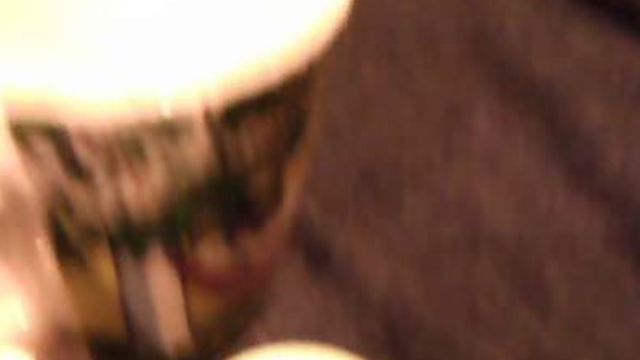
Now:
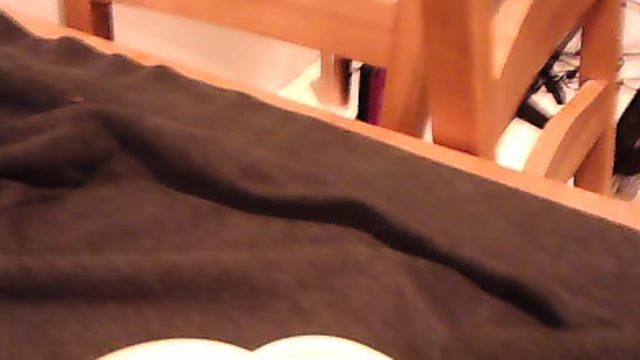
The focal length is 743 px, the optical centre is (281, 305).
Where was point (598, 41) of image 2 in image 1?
out of view
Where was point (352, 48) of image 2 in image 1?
out of view
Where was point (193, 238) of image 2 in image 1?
out of view
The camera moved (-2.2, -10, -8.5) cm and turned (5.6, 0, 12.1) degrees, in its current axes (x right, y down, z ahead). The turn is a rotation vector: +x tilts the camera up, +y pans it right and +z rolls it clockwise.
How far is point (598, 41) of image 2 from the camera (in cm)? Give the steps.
Same point in image 1: out of view, so can't triangulate
Depth by eye: about 68.1 cm
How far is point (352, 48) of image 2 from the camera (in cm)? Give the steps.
Same point in image 1: out of view, so can't triangulate
Depth by eye: about 52.3 cm
